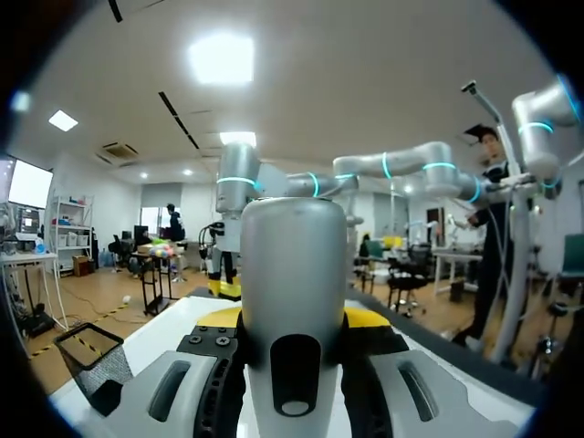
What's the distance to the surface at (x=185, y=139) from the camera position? 273.4 centimetres.
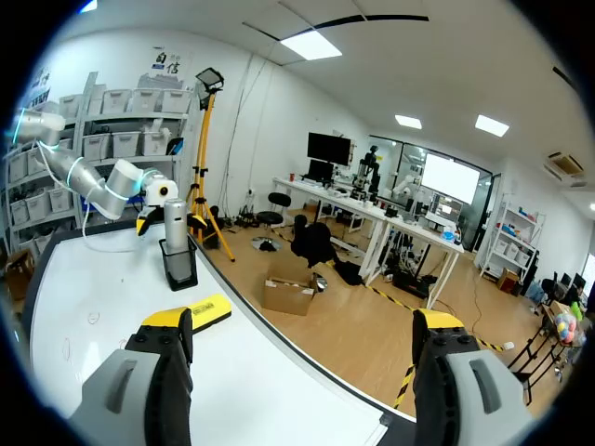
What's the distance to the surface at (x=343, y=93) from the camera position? 330.6 centimetres.
